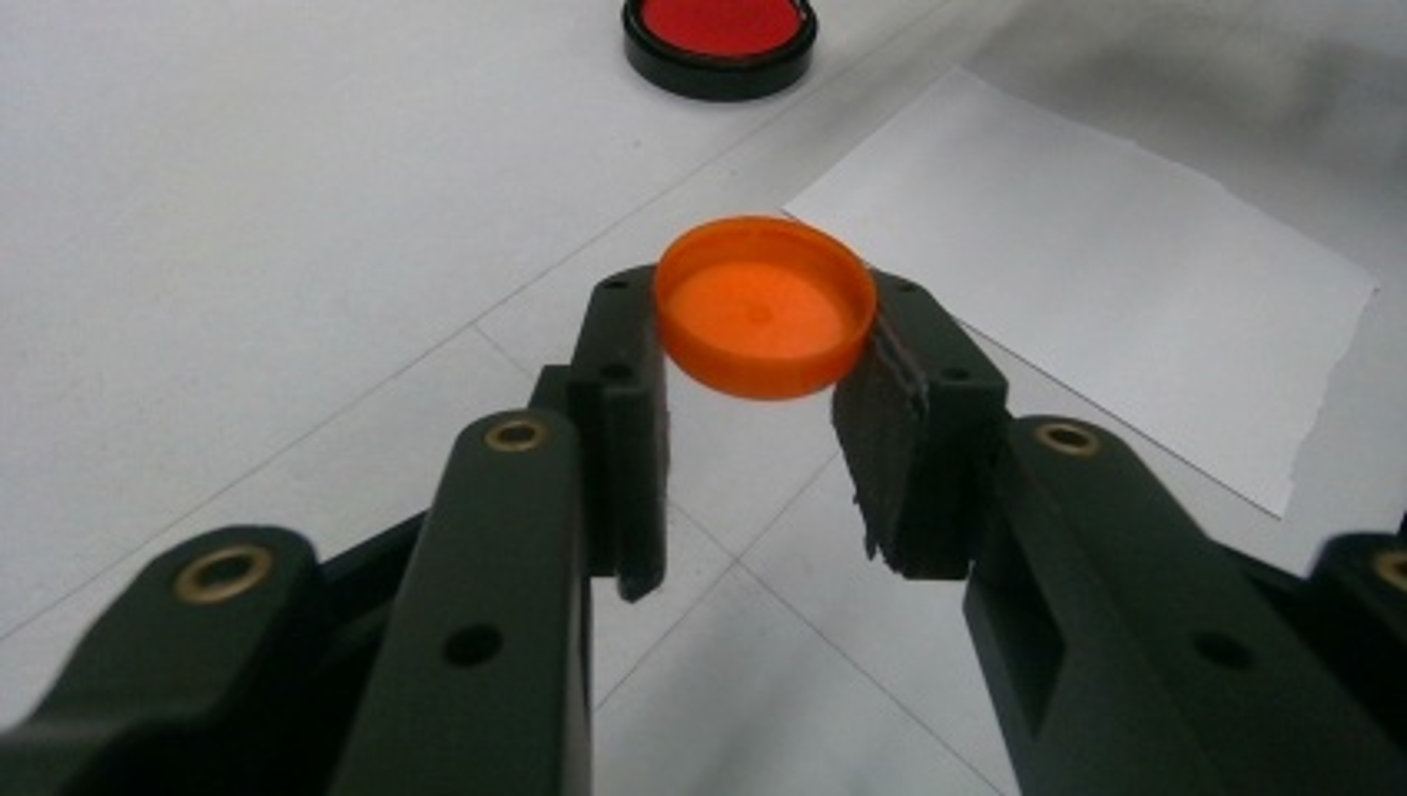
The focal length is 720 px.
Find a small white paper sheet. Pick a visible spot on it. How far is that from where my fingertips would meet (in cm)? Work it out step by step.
Where the fingertips would meet: pixel (735, 367), depth ≈ 10.8 cm
Small white paper sheet: pixel (1179, 306), depth ≈ 20.4 cm
Forward = object depth − fingertip depth = 20.4 − 10.8 = 9.6 cm
Right of the fingertips ≈ 13.1 cm
Down from the fingertips ≈ -2.2 cm
Total distance = √(forward² + right² + down²) = √(9.6² + 13.1² + (-2.2)²) = 16.4 cm
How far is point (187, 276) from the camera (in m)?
0.191
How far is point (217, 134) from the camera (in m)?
0.222
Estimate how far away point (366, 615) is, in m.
0.070
